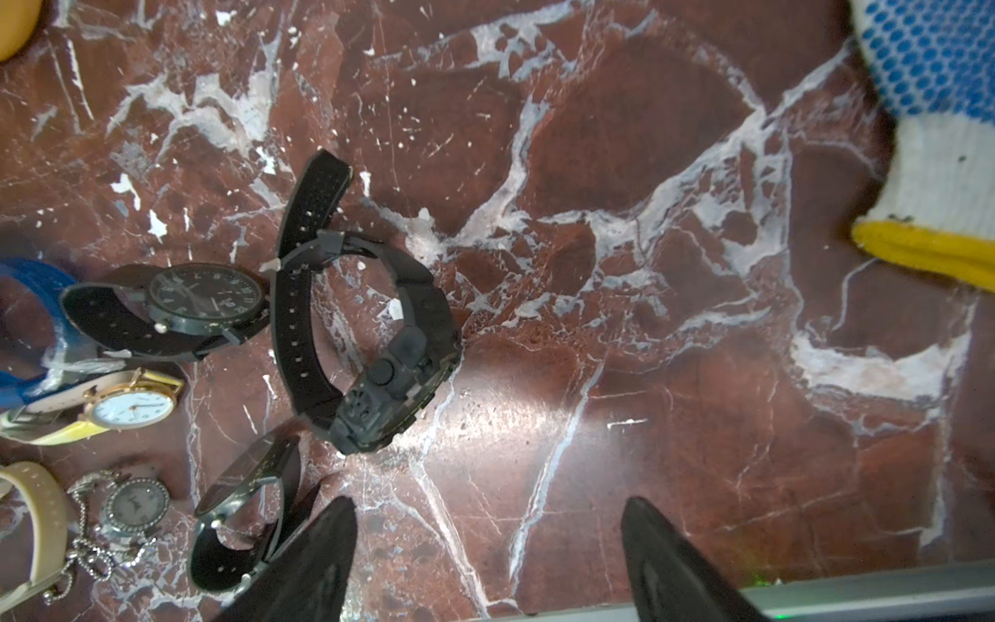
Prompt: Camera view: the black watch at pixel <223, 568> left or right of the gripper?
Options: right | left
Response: left

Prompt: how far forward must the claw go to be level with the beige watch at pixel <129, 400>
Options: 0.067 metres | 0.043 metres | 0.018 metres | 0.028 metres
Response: 0.067 metres

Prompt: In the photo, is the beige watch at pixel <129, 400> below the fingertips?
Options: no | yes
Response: no

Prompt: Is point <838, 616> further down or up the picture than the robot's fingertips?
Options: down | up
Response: down

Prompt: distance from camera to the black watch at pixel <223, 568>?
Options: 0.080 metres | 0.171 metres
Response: 0.171 metres

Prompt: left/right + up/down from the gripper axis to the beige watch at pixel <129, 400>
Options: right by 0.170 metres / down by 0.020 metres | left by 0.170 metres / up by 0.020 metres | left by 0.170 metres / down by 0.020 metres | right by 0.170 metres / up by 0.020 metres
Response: left by 0.170 metres / down by 0.020 metres

